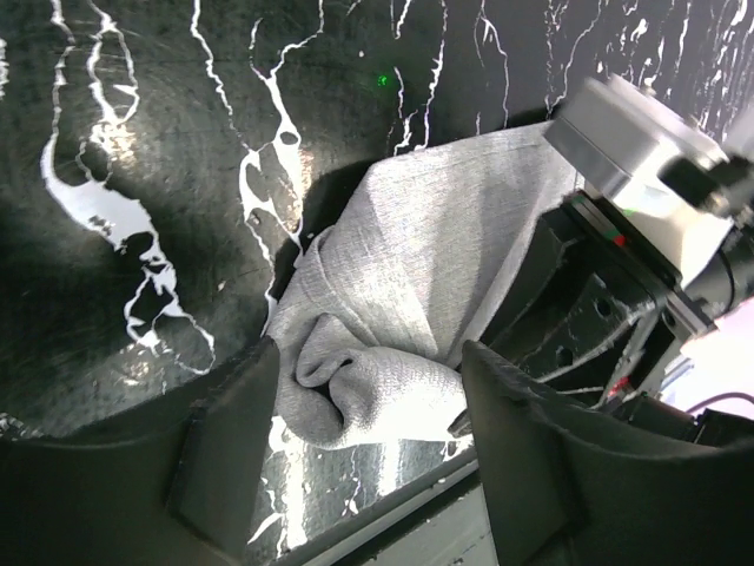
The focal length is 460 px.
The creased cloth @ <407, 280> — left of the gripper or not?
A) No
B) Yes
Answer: A
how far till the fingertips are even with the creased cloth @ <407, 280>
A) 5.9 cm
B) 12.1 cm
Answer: A
